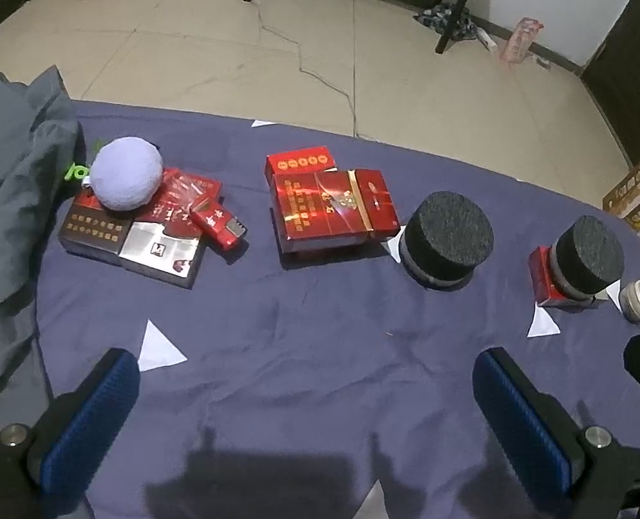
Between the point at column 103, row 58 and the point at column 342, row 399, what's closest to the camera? the point at column 342, row 399
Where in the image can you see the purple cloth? column 308, row 349
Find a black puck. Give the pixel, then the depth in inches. column 447, row 240, 11.1 inches
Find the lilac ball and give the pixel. column 128, row 182
